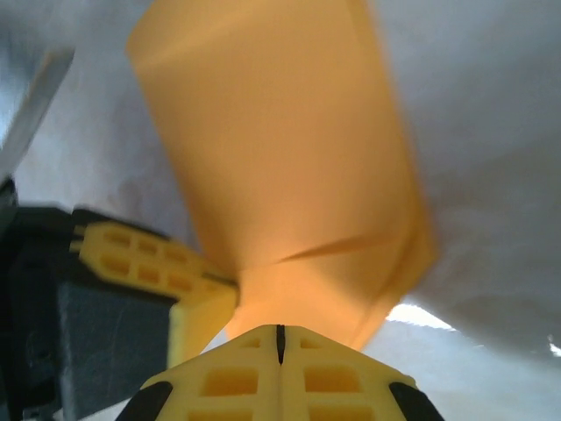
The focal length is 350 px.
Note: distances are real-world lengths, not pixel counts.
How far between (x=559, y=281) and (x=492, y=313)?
0.056 feet

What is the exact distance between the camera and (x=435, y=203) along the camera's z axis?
0.091m

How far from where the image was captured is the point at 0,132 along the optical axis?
0.080 m

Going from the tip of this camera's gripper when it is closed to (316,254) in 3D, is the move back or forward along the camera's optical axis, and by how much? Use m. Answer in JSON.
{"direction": "forward", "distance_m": 0.026}

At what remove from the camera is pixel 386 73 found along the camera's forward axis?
3.57 inches

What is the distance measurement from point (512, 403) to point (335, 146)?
85 millimetres

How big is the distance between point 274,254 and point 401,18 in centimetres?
8.5

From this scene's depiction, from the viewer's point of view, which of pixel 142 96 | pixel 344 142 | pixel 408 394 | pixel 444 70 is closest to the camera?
pixel 408 394

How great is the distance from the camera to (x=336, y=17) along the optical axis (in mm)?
95

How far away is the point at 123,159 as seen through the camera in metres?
0.183

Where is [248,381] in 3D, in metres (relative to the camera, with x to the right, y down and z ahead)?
(-0.007, 0.035, 0.071)

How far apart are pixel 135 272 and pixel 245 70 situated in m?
0.080

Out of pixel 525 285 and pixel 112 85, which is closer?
pixel 525 285

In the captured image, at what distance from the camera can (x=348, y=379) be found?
0.070m

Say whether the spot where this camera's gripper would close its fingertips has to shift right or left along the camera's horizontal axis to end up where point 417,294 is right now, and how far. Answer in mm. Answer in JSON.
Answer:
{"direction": "right", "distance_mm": 39}

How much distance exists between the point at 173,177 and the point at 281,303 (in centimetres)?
7.6

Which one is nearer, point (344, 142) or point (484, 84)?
point (484, 84)

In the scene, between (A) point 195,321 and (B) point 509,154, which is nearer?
(B) point 509,154

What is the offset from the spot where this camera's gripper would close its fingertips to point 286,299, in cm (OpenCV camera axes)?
(0.2, -0.2, 4.0)

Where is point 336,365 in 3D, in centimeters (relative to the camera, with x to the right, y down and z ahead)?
(1.1, 3.1, 7.0)

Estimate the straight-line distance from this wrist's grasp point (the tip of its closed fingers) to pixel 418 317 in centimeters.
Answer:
4.1

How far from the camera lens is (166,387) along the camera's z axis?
6.2cm

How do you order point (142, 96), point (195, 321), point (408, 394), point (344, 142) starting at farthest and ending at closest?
1. point (142, 96)
2. point (195, 321)
3. point (344, 142)
4. point (408, 394)

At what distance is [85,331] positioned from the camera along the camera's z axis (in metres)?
0.104

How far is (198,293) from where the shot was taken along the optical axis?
129 mm

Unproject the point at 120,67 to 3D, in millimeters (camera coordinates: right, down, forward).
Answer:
(-77, -71, 164)
